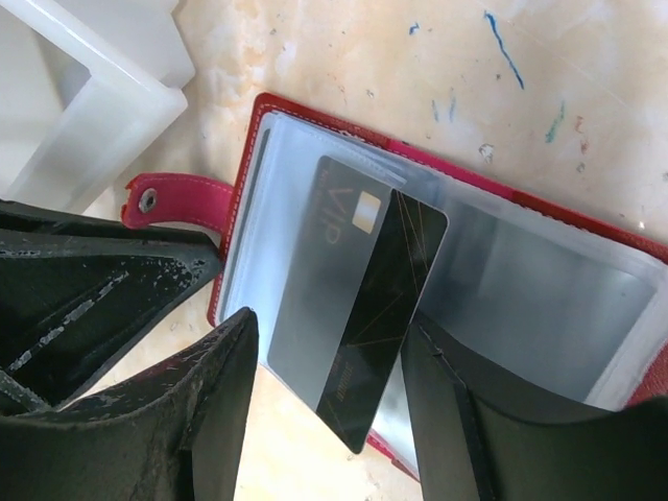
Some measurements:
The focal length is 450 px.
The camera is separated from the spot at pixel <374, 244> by 13.8 centimetres.
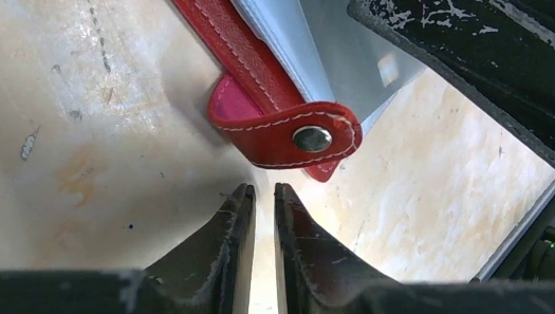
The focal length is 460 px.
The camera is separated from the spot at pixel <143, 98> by 11.9 centimetres.
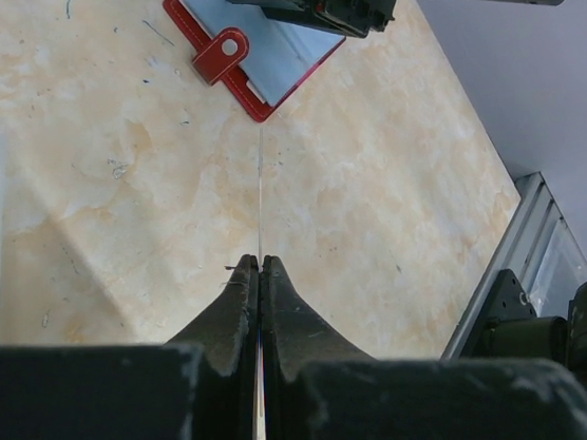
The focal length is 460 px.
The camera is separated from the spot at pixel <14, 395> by 3.0 centimetres.
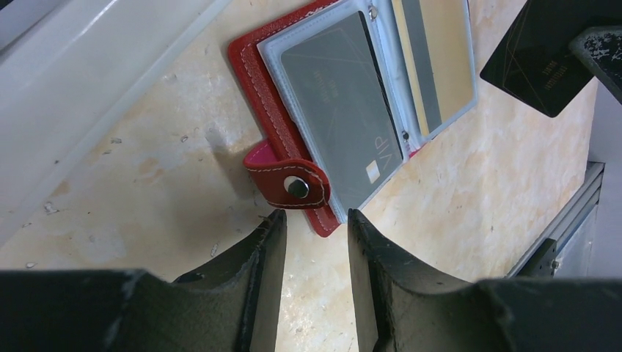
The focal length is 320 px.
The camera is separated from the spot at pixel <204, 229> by 13.2 centimetres.
